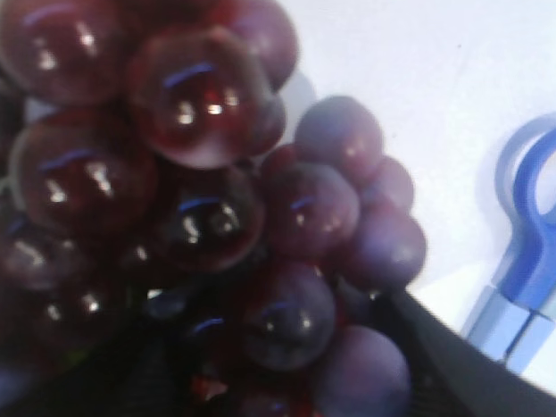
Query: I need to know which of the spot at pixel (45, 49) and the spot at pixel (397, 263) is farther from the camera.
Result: the spot at pixel (397, 263)
